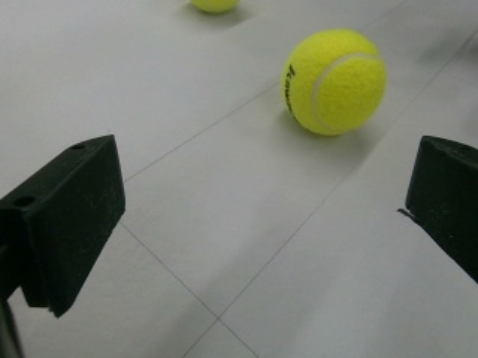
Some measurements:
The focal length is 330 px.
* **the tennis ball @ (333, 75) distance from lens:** 18.4 cm
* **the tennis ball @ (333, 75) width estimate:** 6.3 cm
